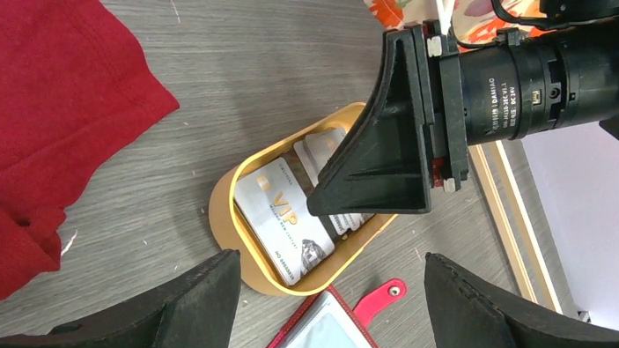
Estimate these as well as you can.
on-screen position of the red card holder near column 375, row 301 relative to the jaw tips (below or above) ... below
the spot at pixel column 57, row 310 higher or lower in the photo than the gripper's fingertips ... lower
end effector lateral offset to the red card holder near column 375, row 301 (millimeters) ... 36 right
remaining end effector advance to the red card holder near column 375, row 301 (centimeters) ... 8
